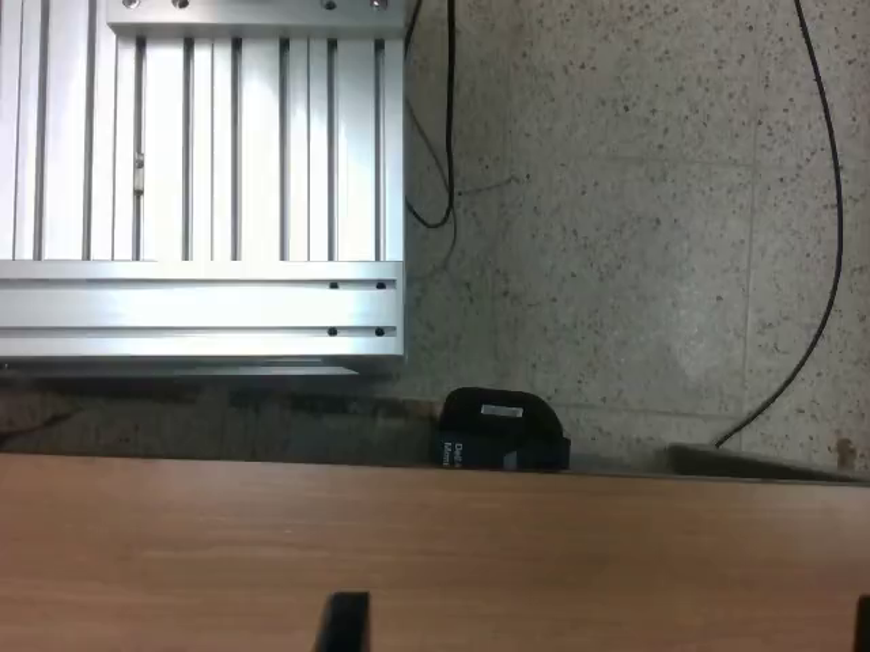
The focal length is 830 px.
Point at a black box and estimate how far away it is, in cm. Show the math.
Location: (502, 432)
Opposite edges: (438, 427), (563, 431)
Apparent size = sqrt((563 - 438)^2 + (431 - 427)^2) = 125 px
Actual size: about 13.2 cm
Distance = focal length * actual size / apparent size = 830 * 13.2 / 125 = 87.6 cm
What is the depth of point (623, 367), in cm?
129.7
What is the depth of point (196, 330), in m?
0.512
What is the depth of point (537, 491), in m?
0.574
